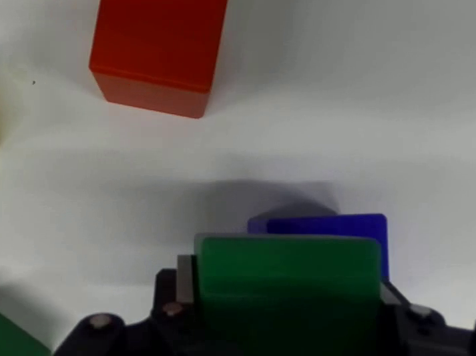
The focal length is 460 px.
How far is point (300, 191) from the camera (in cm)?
23.3
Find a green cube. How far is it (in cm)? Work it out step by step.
Position in the image: (288, 287)
Endpoints: (202, 309), (377, 312)
Apparent span = √((377 − 202)² + (312 − 309)²) = 175 px
Real span ≈ 5.1 cm
Distance from the camera = focal length × real span / apparent span = 460 × 5.1 / 175 = 13.4 cm
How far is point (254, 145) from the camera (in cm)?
23.2
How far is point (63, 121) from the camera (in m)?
0.23
